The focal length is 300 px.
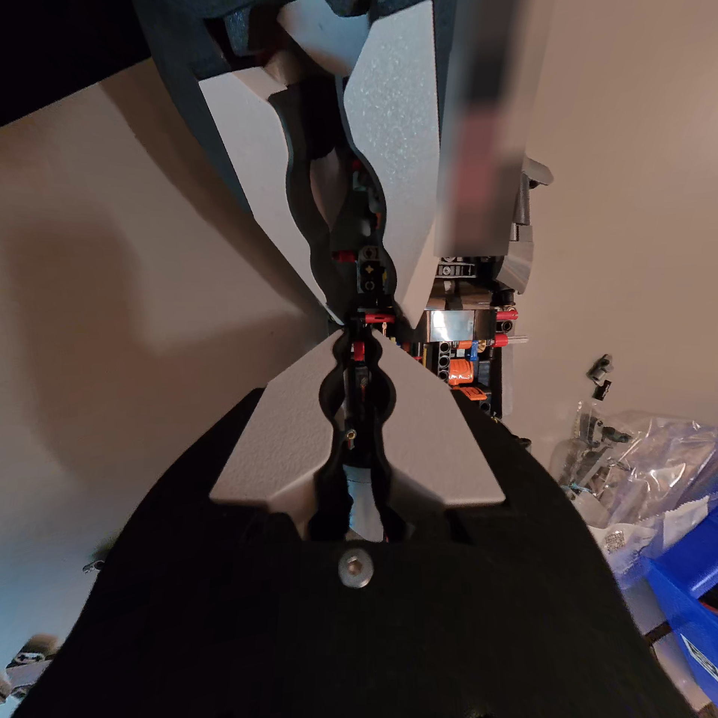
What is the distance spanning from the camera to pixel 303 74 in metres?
0.10

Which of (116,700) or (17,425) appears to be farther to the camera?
(17,425)

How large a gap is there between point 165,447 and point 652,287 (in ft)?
1.15

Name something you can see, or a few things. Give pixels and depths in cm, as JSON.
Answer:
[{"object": "dark toy-brick model", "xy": [463, 350], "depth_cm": 16.8}, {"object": "red pin", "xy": [379, 318], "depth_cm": 15.4}]

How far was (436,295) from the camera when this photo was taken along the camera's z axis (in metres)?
0.15

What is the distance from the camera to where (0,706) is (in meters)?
0.19

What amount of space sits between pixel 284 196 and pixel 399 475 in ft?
0.33

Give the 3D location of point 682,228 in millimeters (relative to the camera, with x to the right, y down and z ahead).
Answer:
(232, -94, 216)

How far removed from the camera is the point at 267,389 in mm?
93

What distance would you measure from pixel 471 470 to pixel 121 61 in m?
0.22

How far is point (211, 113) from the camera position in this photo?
96 millimetres

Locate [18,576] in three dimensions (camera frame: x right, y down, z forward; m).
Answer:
(-0.202, 0.129, 0.178)

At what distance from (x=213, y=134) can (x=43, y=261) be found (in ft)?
0.40

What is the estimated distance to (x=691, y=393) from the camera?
25.1cm

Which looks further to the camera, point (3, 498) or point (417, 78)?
point (3, 498)

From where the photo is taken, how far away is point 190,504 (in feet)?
0.20

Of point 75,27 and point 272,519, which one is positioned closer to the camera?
point 272,519

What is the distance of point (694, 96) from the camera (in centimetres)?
19.7
